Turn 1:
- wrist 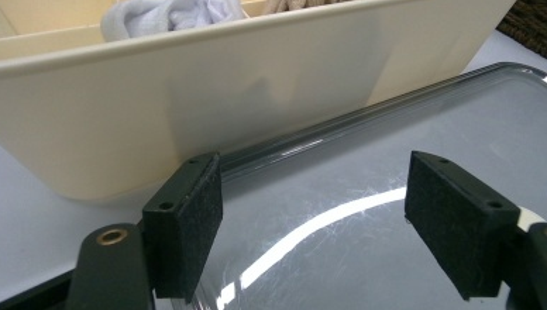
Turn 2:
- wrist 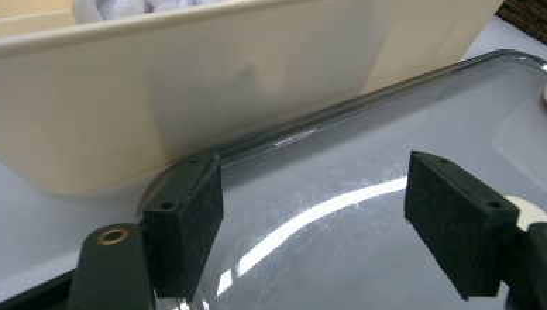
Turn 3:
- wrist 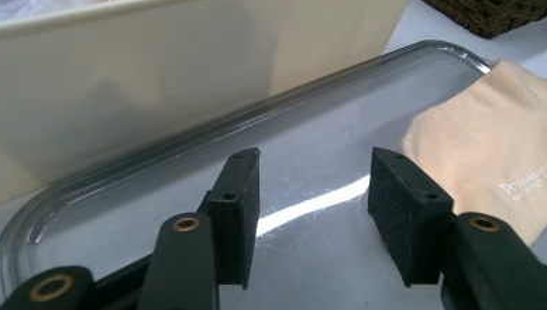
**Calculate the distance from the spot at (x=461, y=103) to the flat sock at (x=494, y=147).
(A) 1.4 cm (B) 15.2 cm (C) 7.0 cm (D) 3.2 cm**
(D)

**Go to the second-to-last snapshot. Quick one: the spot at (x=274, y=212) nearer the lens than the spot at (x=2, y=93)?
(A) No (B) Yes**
(A)

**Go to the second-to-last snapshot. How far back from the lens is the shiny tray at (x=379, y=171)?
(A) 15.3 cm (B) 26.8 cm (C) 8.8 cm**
(A)

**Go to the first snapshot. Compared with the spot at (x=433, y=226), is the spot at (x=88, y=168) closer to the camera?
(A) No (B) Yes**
(A)

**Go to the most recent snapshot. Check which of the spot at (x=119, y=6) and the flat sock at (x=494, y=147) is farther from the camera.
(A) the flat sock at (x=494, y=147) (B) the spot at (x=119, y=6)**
(A)

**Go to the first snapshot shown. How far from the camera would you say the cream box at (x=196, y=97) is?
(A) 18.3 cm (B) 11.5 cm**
(B)

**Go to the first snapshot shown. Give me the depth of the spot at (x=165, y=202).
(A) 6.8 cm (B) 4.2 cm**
(A)

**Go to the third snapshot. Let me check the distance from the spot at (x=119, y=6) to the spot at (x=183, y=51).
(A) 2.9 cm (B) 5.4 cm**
(A)

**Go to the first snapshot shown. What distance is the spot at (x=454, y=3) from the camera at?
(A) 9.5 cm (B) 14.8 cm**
(B)

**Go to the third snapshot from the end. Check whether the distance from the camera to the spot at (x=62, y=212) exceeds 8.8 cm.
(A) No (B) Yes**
(B)

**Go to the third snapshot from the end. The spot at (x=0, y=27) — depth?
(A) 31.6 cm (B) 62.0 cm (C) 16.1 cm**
(C)

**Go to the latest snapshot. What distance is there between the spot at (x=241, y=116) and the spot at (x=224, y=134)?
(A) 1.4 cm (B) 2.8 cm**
(A)

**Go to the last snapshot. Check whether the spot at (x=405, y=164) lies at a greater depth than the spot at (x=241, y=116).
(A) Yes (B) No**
(B)

